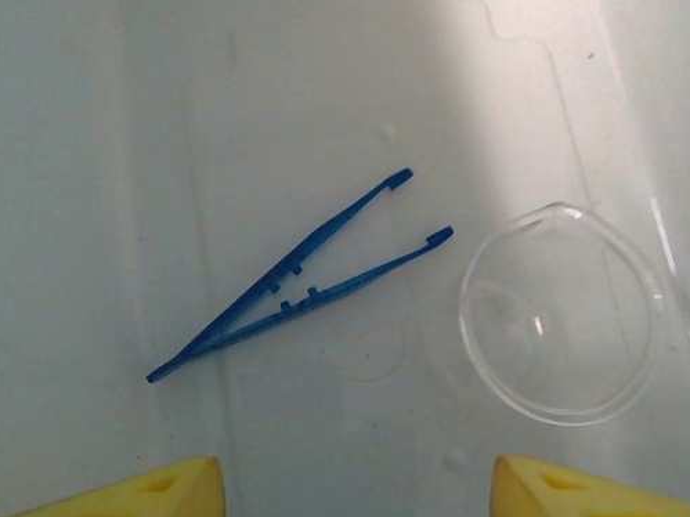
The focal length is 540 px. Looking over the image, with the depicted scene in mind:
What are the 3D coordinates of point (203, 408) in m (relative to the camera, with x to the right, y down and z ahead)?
(-0.045, 0.048, 0.171)

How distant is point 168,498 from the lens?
0.238ft

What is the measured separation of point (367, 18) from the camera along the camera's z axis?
0.678ft

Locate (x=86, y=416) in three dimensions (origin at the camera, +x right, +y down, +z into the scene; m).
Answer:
(-0.082, 0.050, 0.168)

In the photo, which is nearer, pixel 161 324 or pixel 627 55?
pixel 161 324

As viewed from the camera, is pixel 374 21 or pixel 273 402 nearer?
pixel 273 402

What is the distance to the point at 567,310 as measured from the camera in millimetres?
185

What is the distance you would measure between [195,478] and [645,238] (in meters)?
0.178

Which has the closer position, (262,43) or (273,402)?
(273,402)

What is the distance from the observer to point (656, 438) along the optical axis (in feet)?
0.577

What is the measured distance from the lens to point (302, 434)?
0.171m

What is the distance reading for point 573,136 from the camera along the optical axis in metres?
0.202

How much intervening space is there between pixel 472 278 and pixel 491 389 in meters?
0.037

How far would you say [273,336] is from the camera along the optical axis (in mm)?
177

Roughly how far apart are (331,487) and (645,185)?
0.155m

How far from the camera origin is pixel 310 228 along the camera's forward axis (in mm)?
186

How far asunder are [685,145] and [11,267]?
9.10 inches
